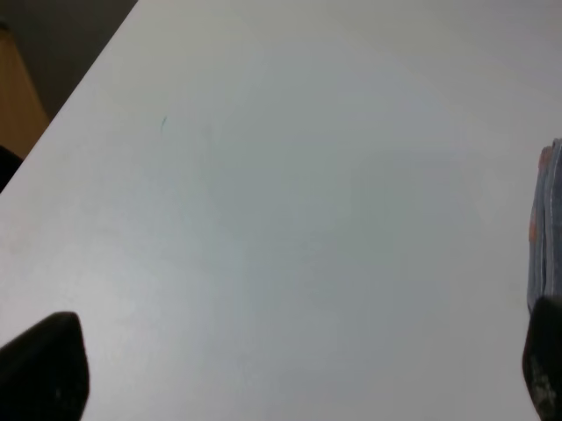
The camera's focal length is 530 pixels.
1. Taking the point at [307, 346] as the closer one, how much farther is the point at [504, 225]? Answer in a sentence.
The point at [504, 225] is 5.7 centimeters farther back.
